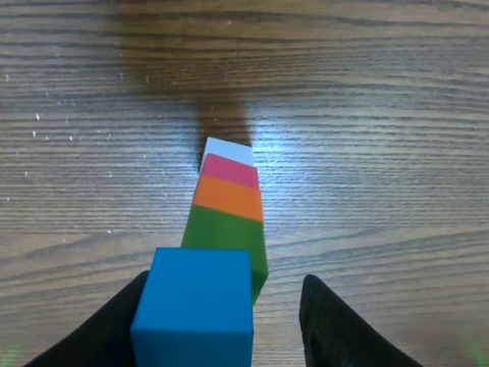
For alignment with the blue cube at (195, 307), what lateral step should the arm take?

left 0.7cm

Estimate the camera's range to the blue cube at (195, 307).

7.7cm

